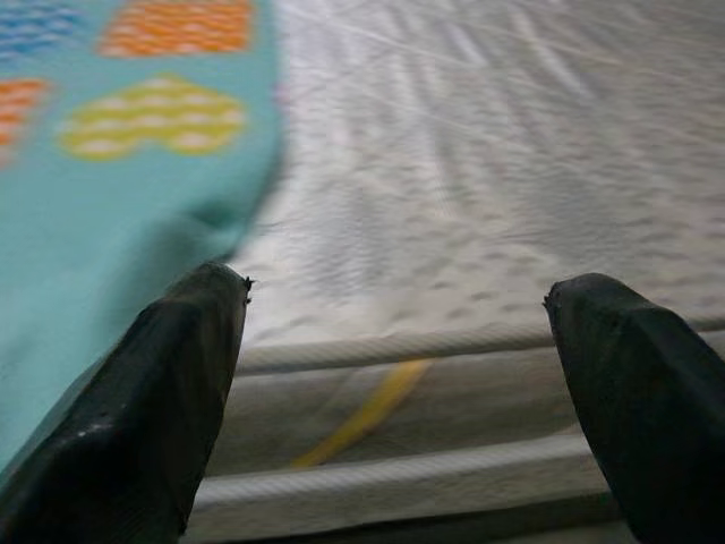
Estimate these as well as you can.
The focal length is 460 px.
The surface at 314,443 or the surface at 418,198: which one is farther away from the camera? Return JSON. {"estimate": "surface at 418,198"}
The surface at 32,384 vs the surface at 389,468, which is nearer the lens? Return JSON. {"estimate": "surface at 32,384"}
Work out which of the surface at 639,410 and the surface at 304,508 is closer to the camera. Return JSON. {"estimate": "surface at 639,410"}
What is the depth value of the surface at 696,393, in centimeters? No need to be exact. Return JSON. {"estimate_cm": 6}
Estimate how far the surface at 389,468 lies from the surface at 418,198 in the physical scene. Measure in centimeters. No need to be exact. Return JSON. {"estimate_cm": 17}
